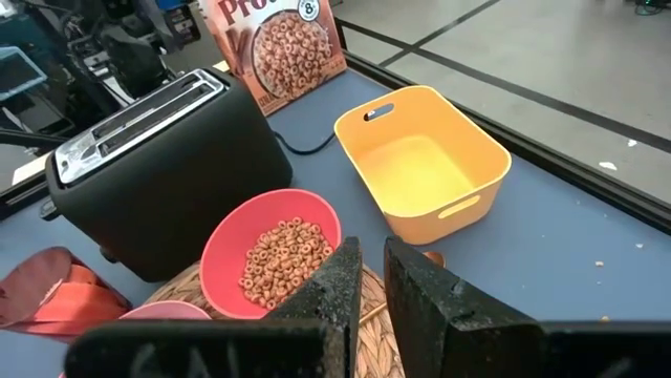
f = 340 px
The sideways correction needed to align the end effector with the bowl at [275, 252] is 8.3cm left.
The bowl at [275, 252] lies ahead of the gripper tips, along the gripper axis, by 24.4cm.
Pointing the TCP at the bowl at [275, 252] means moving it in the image down.
